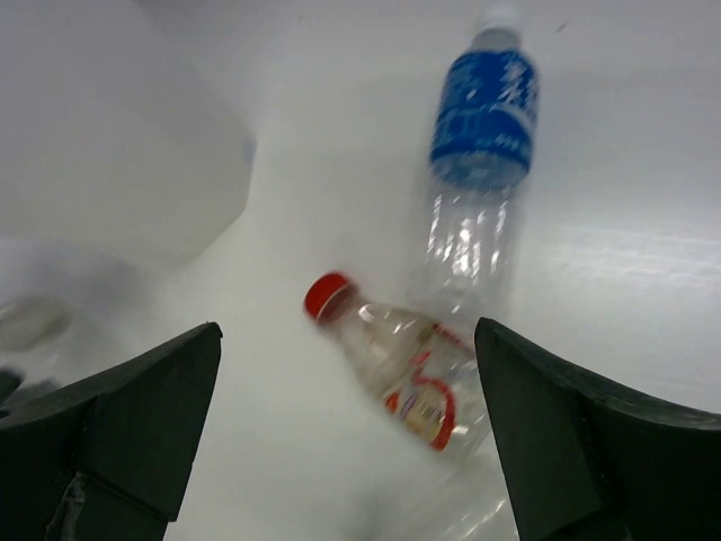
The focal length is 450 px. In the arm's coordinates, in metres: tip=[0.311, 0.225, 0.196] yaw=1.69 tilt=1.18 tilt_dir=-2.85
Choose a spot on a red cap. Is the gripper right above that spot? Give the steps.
Red cap: at (329, 296)
Going straight down, the gripper lands at: (439, 360)
Gap right in the picture ≈ -0.074 m
Gap up in the picture ≈ 0.046 m
Picture right, in the arm's axes = (cos(yaw), sin(yaw)) = (cos(1.69), sin(1.69)) = (-0.119, 0.993)
Picture up, in the arm's axes = (-sin(yaw), cos(yaw)) = (-0.993, -0.119)
Move = gap right × picture right + gap up × picture up = -0.074 × (-0.119, 0.993) + 0.046 × (-0.993, -0.119) = (-0.037, -0.079) m
Target = tip + move = (0.311, 0.225) + (-0.037, -0.079) = (0.274, 0.146) m
Distance to move = √((-0.037)² + (-0.079)²) = 0.087 m
Lined up (within 0.02 m)? 0.087 ≥ 0.02, so no
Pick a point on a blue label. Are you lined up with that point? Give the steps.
Blue label: at (486, 112)
Going straight down, the gripper lands at: (439, 360)
Gap right in the picture ≈ 0.043 m
Gap up in the picture ≈ 0.139 m
Picture right, in the arm's axes = (cos(yaw), sin(yaw)) = (cos(1.69), sin(1.69)) = (-0.119, 0.993)
Picture up, in the arm's axes = (-sin(yaw), cos(yaw)) = (-0.993, -0.119)
Move = gap right × picture right + gap up × picture up = 0.043 × (-0.119, 0.993) + 0.139 × (-0.993, -0.119) = (-0.143, 0.026) m
Target = tip + move = (0.311, 0.225) + (-0.143, 0.026) = (0.168, 0.251) m
Distance to move = √((-0.143)² + 0.026²) = 0.145 m
Lined up (within 0.02 m)? 0.145 ≥ 0.02, so no
